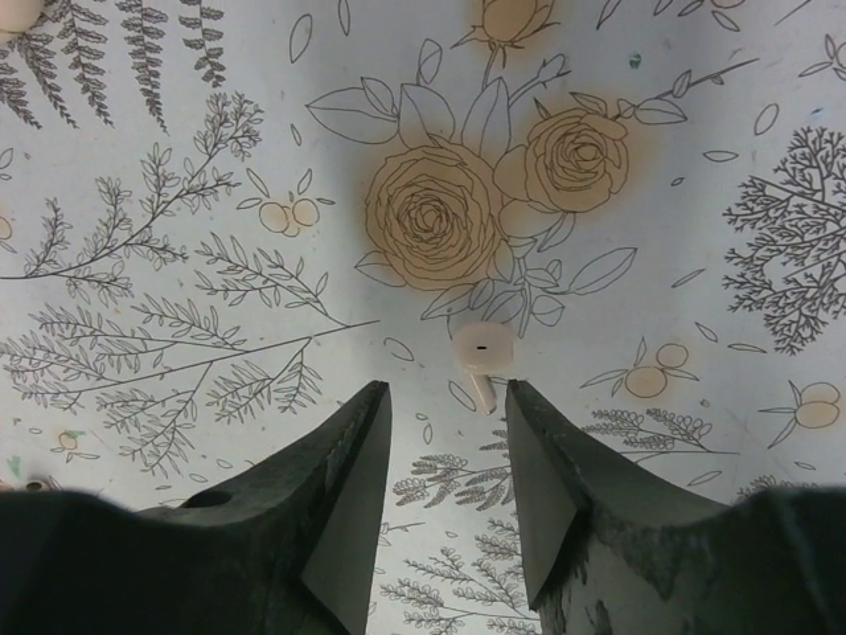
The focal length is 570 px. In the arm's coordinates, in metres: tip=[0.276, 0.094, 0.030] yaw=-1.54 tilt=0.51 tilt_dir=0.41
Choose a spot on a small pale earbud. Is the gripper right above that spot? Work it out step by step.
Small pale earbud: at (481, 340)
Where the gripper would land: (467, 349)
Offset right in the picture ≈ 0.004 m
Offset up in the picture ≈ 0.003 m
Picture right, in the arm's axes = (cos(yaw), sin(yaw)) = (cos(-1.54), sin(-1.54)) = (0.031, -1.000)
Picture up, in the arm's axes = (-sin(yaw), cos(yaw)) = (1.000, 0.031)
Move = offset right × picture right + offset up × picture up = 0.004 × (0.031, -1.000) + 0.003 × (1.000, 0.031) = (0.003, -0.004) m
Goal = tip + move = (0.276, 0.094) + (0.003, -0.004) = (0.279, 0.090) m
Length of the move = √(0.003² + (-0.004)²) = 0.005 m
Lined up (within 0.02 m)? 0.005 < 0.02, so yes
